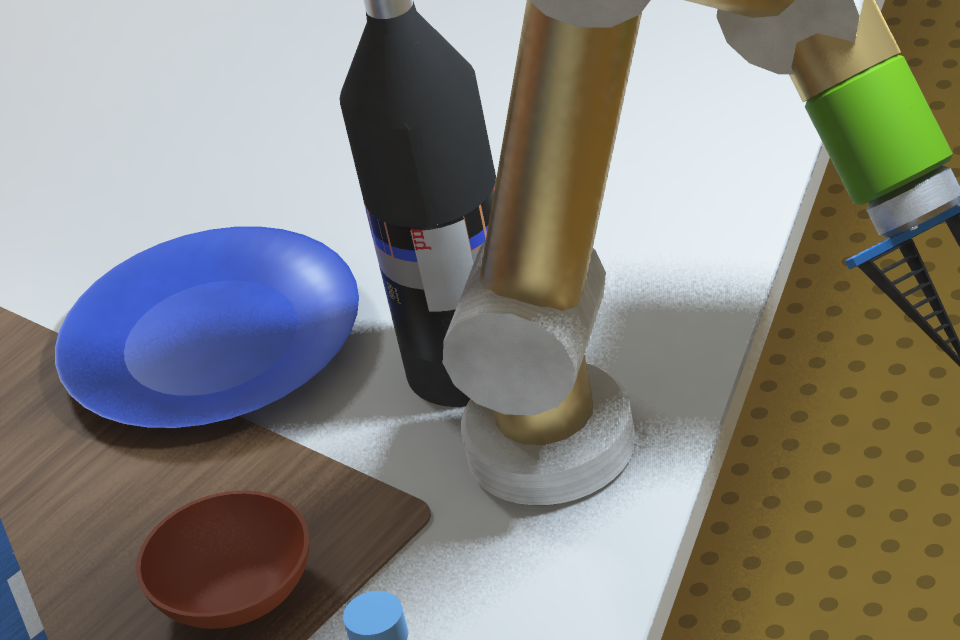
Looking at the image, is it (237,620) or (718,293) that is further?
(718,293)

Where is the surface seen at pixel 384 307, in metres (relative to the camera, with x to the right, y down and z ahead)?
(-0.068, -0.009, 1.846)

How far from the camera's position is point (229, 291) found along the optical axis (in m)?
1.88

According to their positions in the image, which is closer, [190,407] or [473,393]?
[473,393]

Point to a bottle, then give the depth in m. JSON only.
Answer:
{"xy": [419, 179], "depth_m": 1.628}

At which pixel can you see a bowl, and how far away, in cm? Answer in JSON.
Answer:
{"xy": [224, 559], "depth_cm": 166.2}

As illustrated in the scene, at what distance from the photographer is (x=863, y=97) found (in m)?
1.52

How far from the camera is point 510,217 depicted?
154.1 centimetres

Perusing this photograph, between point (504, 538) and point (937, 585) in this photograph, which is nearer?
point (504, 538)

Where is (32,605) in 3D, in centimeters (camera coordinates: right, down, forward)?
(-26.2, 16.7, 151.1)

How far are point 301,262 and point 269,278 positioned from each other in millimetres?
26

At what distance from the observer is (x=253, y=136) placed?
2.04 metres

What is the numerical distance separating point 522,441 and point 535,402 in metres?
0.05

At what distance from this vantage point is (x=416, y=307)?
170.0 centimetres

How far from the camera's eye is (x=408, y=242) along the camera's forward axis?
1.66 meters

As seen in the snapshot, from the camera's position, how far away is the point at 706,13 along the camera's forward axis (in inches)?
81.44

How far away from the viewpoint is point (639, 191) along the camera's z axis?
1.90 m

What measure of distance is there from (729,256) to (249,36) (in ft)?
1.74

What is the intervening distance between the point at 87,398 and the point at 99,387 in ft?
0.05
